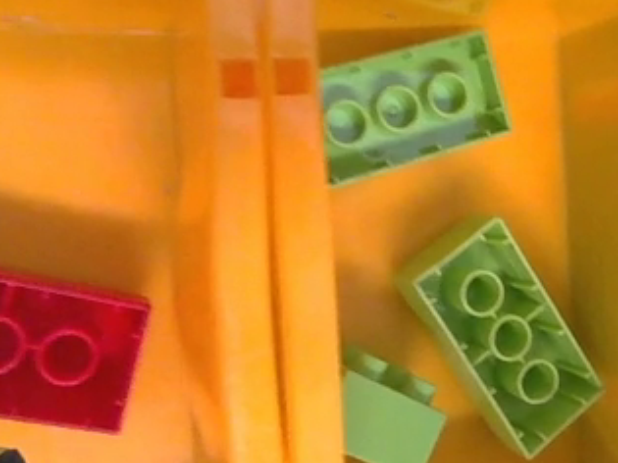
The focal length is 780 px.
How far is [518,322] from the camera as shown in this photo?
0.217 meters

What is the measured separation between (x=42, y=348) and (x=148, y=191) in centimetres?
4.9

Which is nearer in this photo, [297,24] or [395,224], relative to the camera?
[297,24]

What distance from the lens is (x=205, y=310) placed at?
0.158m

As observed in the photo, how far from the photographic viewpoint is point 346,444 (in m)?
0.195

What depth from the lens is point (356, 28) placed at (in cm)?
21.4

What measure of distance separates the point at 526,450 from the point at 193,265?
0.114 m

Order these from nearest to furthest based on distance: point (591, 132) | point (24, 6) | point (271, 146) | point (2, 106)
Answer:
point (271, 146), point (24, 6), point (2, 106), point (591, 132)

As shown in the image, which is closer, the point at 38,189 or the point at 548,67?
the point at 38,189

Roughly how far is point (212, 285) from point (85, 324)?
0.059 metres

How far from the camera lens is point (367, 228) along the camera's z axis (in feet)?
0.746

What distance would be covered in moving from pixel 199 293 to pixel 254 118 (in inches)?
1.60

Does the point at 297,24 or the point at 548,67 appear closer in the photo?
the point at 297,24

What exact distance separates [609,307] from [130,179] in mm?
142

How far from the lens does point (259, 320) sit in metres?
0.145

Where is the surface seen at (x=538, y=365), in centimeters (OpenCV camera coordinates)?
(6.8, 4.0, 22.3)

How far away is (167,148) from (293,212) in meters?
0.079

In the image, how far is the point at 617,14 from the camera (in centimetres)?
20.7

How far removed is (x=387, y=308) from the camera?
229 millimetres

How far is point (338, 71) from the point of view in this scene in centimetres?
21.3

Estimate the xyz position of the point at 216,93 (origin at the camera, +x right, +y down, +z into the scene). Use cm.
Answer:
(-1.6, -2.5, 14.2)

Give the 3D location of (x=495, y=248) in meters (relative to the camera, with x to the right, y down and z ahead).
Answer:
(0.054, 0.005, 0.219)

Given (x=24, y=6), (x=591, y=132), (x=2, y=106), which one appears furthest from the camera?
(x=591, y=132)
